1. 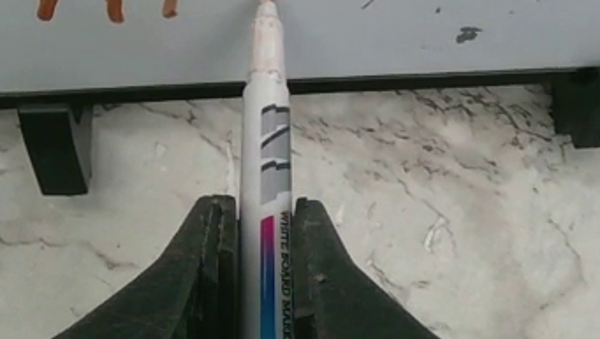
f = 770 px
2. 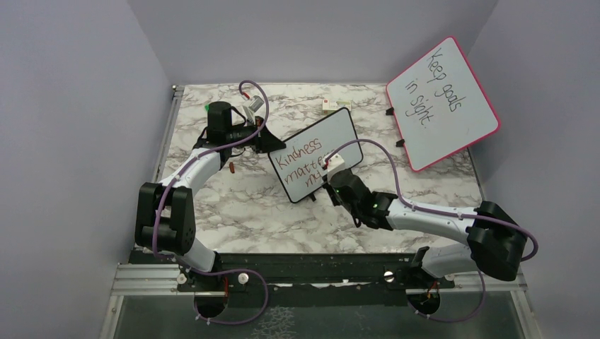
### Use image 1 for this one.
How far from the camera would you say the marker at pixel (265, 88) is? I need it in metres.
About 0.159m.

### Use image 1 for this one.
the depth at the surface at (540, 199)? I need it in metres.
About 0.248m.

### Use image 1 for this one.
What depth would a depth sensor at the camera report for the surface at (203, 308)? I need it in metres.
About 0.093m.

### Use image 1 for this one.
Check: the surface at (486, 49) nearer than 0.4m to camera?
Yes.

